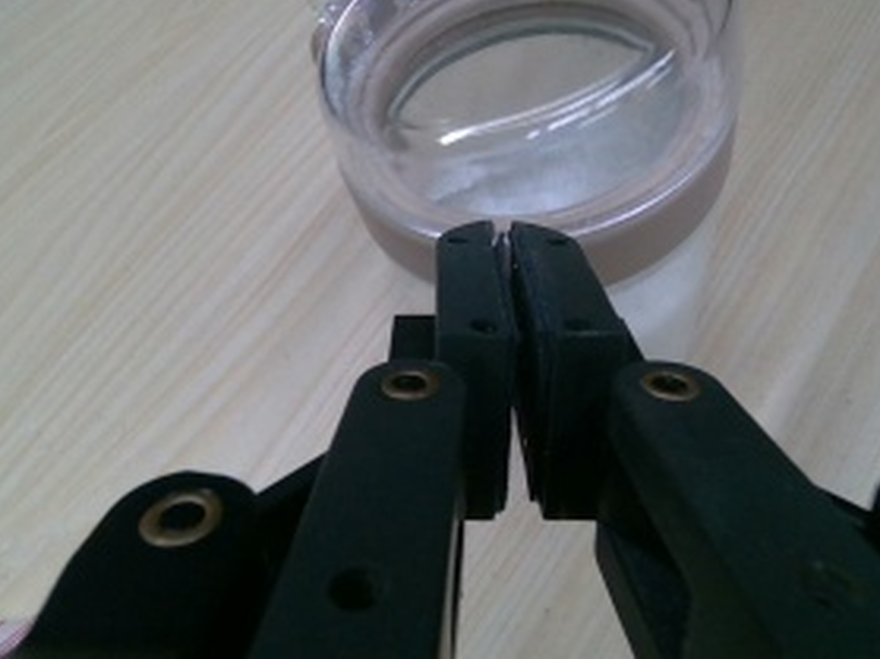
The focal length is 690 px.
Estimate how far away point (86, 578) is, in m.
0.050
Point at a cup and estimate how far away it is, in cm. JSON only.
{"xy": [525, 48], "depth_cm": 15.6}
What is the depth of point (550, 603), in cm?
17.1
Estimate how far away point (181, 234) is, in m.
0.265
